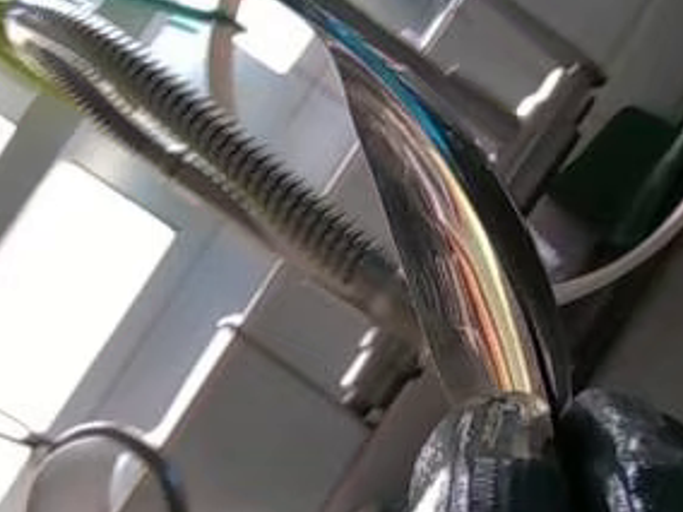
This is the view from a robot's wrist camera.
From the camera's viewpoint, the closer of pixel column 624, row 284 and pixel column 157, row 299 is pixel column 624, row 284.
In camera coordinates, pixel column 104, row 70 has a depth of twenty-nine centimetres.
The distance between the lens and pixel column 573, row 34 is forty-seven centimetres.
Straight-line distance, pixel column 561, row 503 to pixel column 104, row 70: twenty-four centimetres.
The range from the camera to pixel column 155, row 405 is fifty-four centimetres.
From where the picture was taken, pixel column 561, row 503 is about seven centimetres away.
